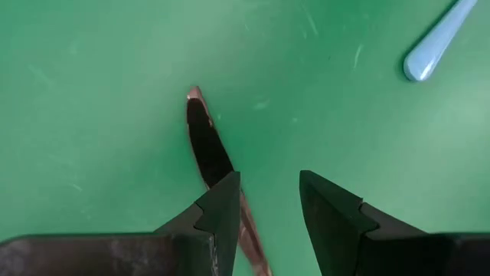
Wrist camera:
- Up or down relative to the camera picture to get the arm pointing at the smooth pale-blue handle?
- I'd say up.
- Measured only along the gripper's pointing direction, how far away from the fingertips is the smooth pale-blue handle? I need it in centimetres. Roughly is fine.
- Looks like 10 cm.
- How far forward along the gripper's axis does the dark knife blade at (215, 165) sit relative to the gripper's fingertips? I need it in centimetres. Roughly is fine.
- Roughly 4 cm ahead of the tips.
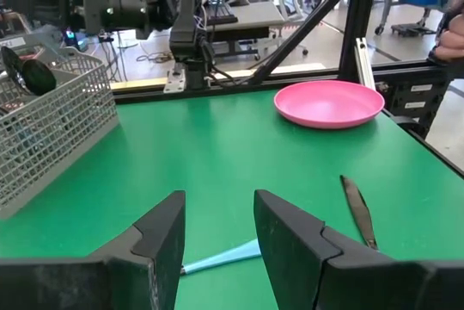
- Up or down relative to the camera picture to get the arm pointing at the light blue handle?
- I'd say down.
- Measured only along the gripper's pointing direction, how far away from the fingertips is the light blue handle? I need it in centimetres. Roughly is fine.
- Looks like 16 cm.
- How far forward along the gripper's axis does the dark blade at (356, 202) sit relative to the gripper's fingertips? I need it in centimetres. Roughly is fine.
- Roughly 20 cm ahead of the tips.
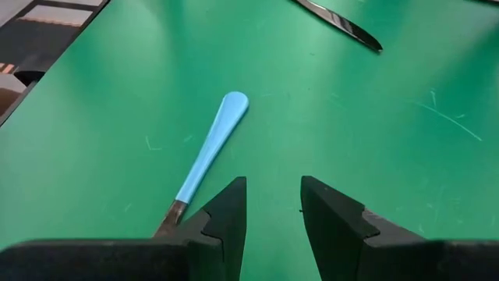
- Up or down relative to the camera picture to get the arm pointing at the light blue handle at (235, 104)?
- I'd say up.
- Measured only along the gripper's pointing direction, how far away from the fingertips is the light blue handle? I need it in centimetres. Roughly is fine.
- Looks like 11 cm.
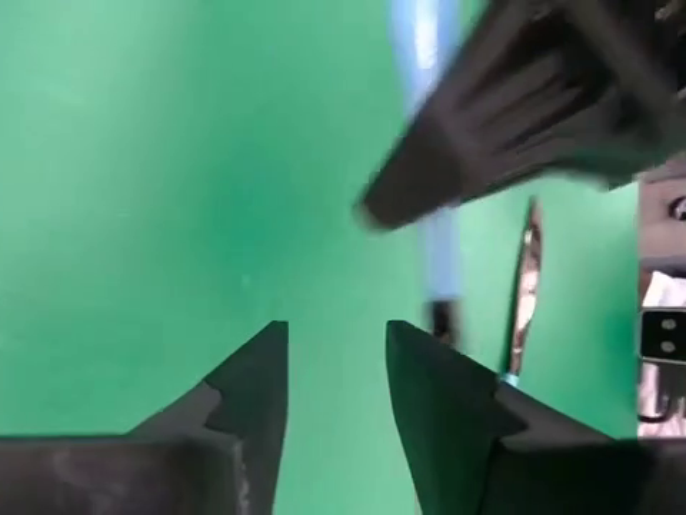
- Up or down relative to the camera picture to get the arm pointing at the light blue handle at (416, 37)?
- I'd say up.
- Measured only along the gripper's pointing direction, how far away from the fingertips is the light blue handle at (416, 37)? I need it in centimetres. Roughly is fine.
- Looks like 22 cm.
